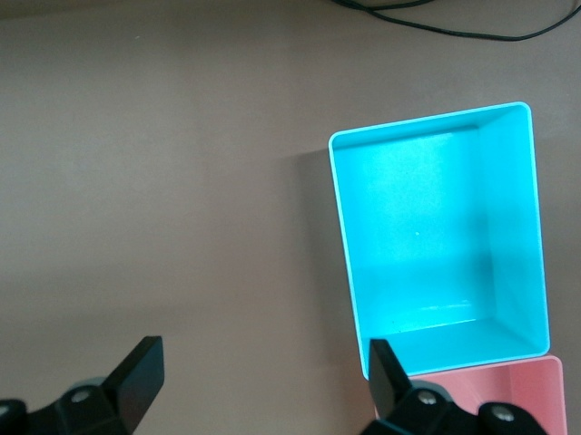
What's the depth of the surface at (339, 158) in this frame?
20 in
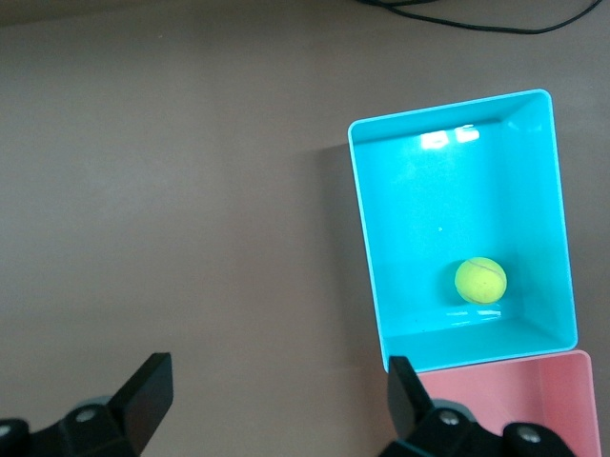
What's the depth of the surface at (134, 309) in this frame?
22 in
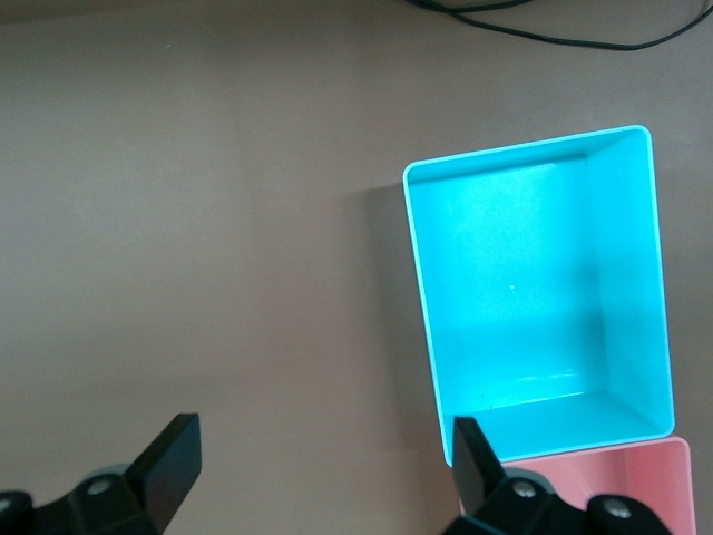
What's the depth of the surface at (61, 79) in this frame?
20 in
